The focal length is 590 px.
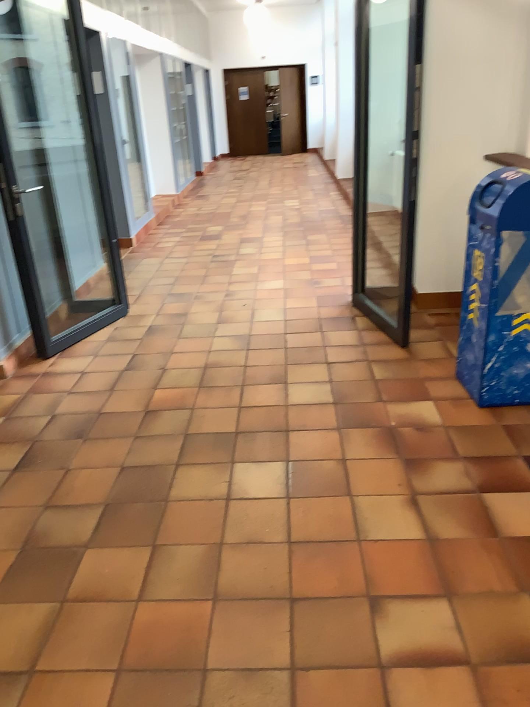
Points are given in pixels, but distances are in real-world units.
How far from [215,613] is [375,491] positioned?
82 cm

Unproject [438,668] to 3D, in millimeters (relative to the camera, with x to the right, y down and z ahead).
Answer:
(479, 881, 1604)

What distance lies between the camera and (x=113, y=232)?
4312 mm

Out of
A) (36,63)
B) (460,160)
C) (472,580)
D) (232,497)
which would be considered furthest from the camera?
(36,63)

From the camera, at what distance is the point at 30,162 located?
374cm

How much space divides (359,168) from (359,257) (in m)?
0.60

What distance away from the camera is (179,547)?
209cm

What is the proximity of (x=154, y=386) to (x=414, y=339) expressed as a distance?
5.30ft

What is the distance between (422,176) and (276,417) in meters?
1.90

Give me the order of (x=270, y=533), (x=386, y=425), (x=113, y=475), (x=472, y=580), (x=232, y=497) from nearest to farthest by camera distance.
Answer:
(x=472, y=580), (x=270, y=533), (x=232, y=497), (x=113, y=475), (x=386, y=425)

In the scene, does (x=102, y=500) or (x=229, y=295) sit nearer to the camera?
(x=102, y=500)

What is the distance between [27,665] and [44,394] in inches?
70.0

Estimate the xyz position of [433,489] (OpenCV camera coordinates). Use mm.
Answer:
(669, 564, 2314)

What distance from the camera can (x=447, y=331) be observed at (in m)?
3.76

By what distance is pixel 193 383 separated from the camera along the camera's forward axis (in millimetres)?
3273

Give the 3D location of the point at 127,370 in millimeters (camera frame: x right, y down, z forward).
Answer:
(-815, 145, 3496)

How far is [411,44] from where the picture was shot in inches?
116

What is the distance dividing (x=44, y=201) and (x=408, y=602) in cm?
348

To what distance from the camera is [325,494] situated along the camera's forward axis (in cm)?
233

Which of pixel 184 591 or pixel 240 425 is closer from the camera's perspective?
pixel 184 591

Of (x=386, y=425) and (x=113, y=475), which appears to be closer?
(x=113, y=475)

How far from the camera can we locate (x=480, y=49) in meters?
3.59

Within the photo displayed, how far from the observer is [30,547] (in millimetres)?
2148
